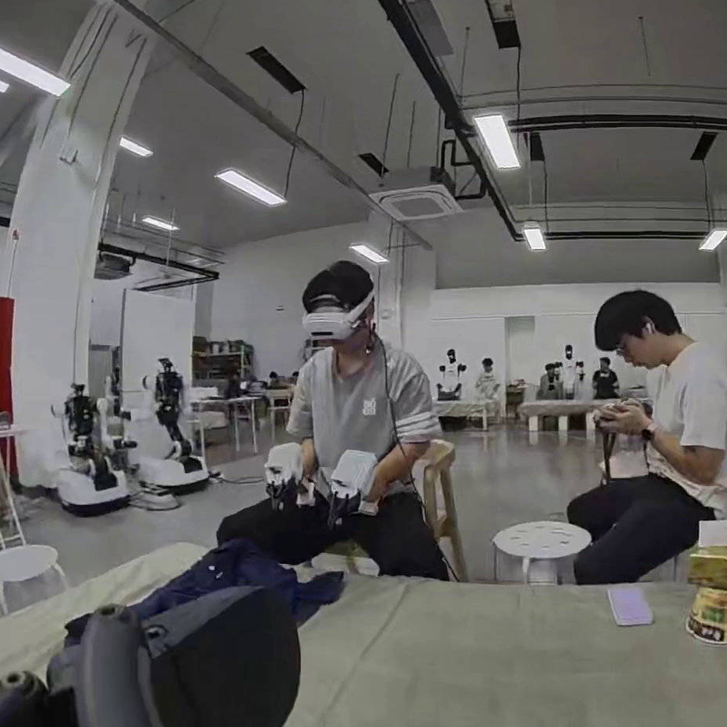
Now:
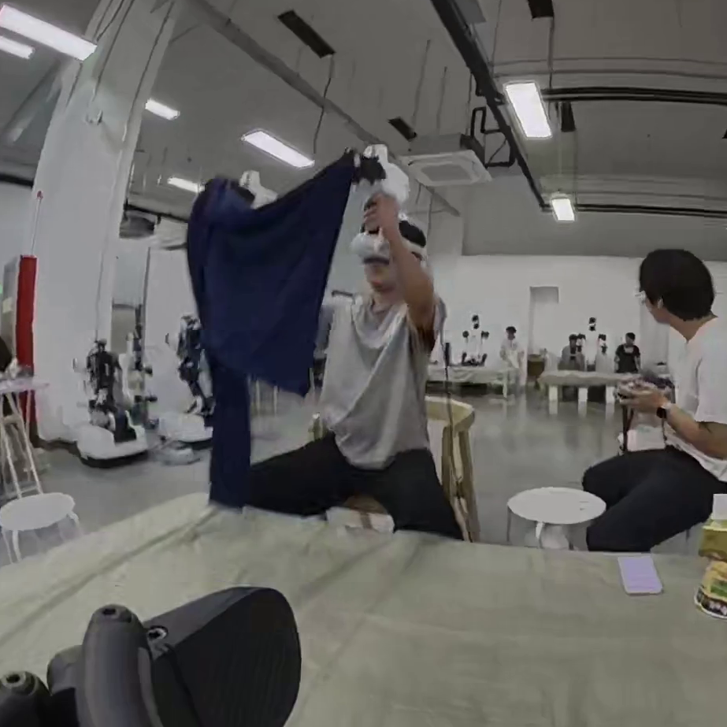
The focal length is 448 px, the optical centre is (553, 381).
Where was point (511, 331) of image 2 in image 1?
[488, 363]
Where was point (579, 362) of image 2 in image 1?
[557, 391]
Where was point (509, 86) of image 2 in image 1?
[478, 117]
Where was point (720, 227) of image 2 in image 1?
[691, 248]
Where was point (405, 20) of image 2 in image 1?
[373, 54]
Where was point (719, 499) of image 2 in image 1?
[705, 526]
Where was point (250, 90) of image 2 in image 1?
[221, 127]
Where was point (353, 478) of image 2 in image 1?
[336, 523]
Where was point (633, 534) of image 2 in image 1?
[621, 565]
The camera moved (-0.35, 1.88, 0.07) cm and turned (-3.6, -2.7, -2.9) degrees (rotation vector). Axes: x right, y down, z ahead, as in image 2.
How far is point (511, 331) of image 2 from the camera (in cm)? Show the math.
Same point in image 1: (488, 363)
Lens distortion: small
With the camera's turn undone = (488, 363) rotated by (3.6, 2.7, 2.9) degrees = (511, 332)
Disparity in y = 332 - 331 = 1 px, too small to triangulate
Depth by eye: about 891.8 cm
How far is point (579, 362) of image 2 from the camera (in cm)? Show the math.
Same point in image 1: (557, 391)
Lens distortion: small
With the camera's turn undone = (557, 391) rotated by (3.6, 2.7, 2.9) degrees = (578, 364)
Disparity in y = 364 - 362 = 2 px, too small to triangulate
Depth by eye: about 881.5 cm
